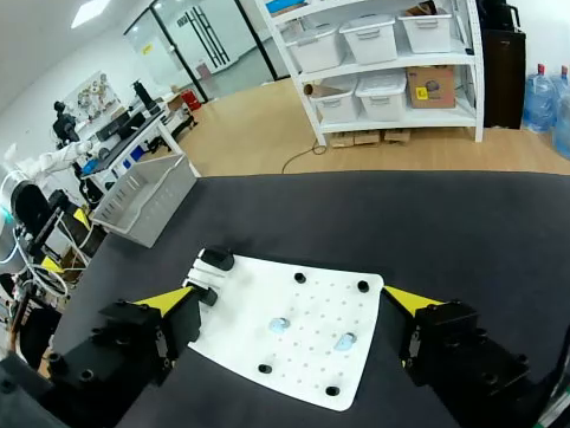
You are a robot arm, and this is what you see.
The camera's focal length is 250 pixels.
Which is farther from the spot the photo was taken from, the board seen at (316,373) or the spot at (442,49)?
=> The spot at (442,49)
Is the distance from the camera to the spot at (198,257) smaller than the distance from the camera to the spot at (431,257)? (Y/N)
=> N
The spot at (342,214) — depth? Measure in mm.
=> Approx. 351 millimetres
